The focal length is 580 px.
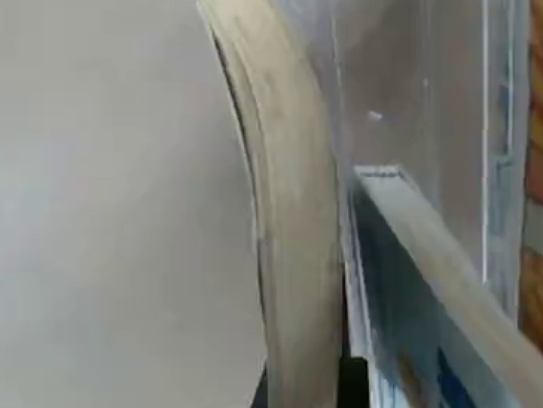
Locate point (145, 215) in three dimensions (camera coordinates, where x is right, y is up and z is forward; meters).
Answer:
(-0.082, -0.007, 0.396)

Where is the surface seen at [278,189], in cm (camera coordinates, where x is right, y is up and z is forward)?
(0.2, 0.3, 12.2)

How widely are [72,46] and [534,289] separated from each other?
0.966 ft

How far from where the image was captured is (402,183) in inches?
9.42

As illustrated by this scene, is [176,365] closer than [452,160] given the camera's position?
No

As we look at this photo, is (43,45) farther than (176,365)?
No

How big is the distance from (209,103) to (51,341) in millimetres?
234

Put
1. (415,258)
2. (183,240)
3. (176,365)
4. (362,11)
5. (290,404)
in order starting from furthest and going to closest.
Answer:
(176,365) → (183,240) → (362,11) → (415,258) → (290,404)

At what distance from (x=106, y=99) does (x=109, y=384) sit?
237 mm

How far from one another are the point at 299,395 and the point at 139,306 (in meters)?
0.329

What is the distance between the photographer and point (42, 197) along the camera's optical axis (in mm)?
401

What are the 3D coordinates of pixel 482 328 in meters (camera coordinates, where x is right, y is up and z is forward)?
(0.060, -0.035, 0.157)

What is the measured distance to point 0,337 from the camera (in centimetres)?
46.7

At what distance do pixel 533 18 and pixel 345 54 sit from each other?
0.200m

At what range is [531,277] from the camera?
15.3cm

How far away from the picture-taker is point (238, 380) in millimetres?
457

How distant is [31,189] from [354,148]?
0.213m

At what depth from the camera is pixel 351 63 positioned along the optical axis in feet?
1.061

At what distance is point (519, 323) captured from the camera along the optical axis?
0.165 m

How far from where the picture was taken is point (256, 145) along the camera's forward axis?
0.122 meters

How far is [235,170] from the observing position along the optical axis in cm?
37.0

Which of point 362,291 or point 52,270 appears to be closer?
point 362,291

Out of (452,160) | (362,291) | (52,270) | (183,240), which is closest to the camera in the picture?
(362,291)
